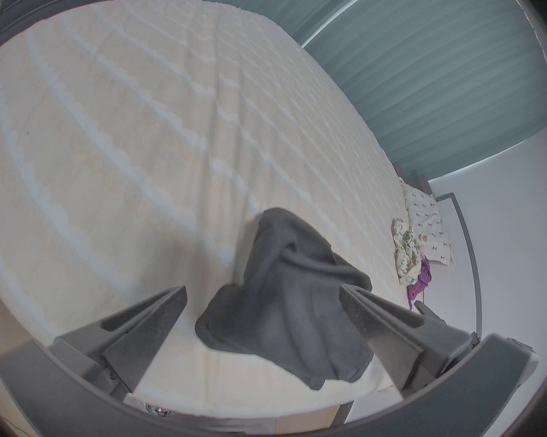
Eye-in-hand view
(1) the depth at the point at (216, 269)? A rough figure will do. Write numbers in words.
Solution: Fifteen centimetres.
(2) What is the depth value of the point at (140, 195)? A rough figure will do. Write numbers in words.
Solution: Twelve centimetres.
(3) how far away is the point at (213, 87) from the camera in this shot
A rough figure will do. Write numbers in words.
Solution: Twenty centimetres.
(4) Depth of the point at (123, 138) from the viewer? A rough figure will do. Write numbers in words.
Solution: Eleven centimetres.
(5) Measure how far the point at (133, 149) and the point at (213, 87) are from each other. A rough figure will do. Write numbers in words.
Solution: Sixteen centimetres.
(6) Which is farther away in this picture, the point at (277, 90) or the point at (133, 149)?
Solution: The point at (277, 90).
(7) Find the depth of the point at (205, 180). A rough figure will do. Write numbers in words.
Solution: Sixteen centimetres.
